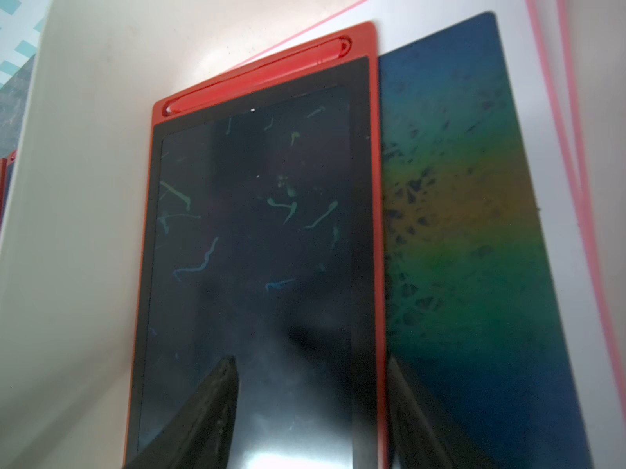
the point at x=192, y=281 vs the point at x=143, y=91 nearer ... the point at x=192, y=281
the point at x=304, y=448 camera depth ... 100 millimetres
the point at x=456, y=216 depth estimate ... 97 millimetres
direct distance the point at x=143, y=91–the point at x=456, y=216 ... 183 millimetres
